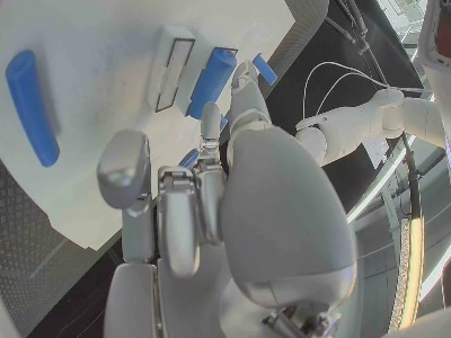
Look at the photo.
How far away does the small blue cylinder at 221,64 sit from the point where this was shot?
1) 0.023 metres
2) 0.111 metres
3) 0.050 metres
2) 0.111 metres
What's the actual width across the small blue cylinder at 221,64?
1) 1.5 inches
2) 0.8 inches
2) 0.8 inches
